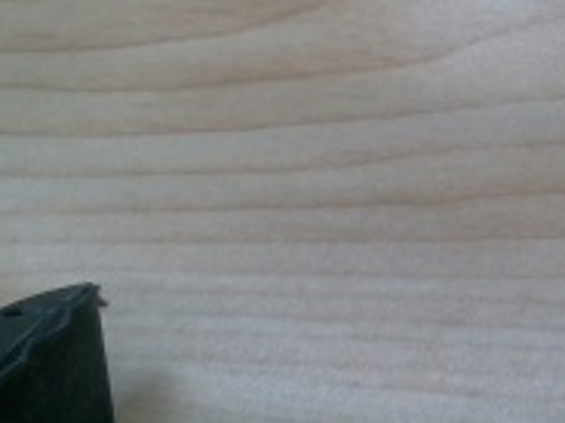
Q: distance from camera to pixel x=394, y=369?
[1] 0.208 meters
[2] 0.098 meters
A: 2
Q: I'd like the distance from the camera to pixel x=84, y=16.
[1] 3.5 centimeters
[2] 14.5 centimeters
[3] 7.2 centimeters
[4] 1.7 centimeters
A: 2
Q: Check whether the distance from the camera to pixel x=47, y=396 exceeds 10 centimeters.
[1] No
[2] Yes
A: 1
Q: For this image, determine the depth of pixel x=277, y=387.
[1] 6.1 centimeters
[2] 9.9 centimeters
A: 2
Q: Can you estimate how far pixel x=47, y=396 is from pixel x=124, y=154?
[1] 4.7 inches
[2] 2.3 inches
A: 2
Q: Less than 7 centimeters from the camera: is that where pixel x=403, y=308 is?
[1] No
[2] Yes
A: 1
